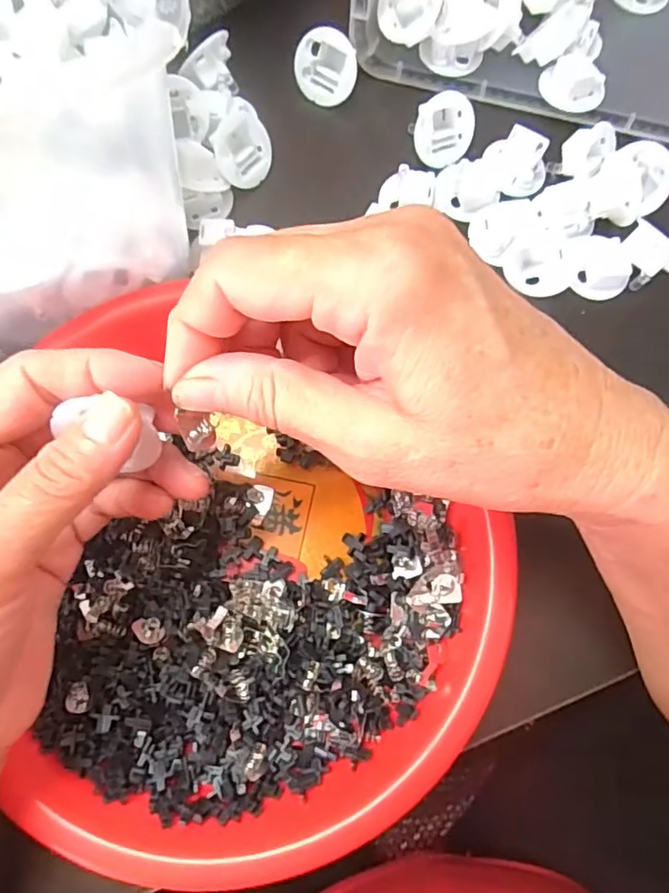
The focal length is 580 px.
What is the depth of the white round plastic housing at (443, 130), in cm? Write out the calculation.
Edge pixels: (443, 91), (442, 169)
Physical span ≈ 3.9 cm
Span in pixels = sqrt((443 - 442)^2 + (169 - 91)^2) = 78 px
Depth = focal length * physical span / span in pixels = 580 * 3.9 / 78 = 29.0 cm
